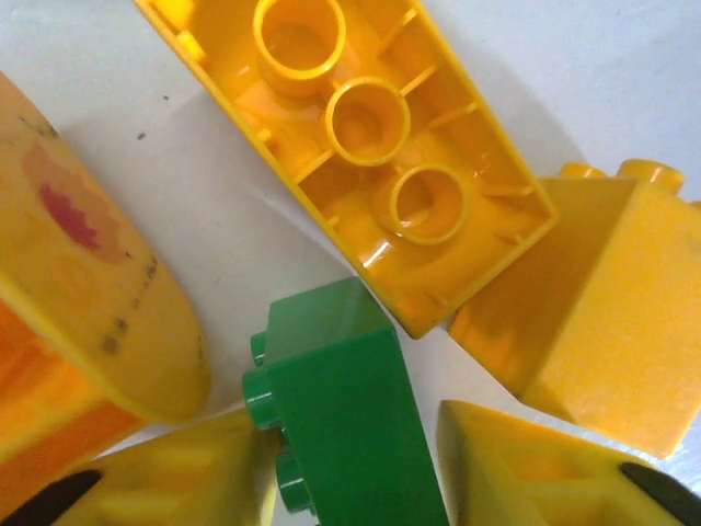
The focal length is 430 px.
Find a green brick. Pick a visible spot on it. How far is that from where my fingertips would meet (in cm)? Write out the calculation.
Where the fingertips would meet: pixel (358, 422), depth ~ 9.4 cm
Green brick: pixel (340, 404), depth ~ 6.4 cm
Ahead = object depth - fingertip depth = 6.4 - 9.4 = -3.0 cm
Right of the fingertips ~ -0.3 cm
Down from the fingertips ~ -1.4 cm
Total distance = sqrt(ahead**2 + right**2 + down**2) = sqrt((-3.0)**2 + (-0.3)**2 + (-1.4)**2) = 3.3 cm
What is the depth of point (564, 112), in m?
0.090
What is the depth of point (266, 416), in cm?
6.5
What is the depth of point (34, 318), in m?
0.044
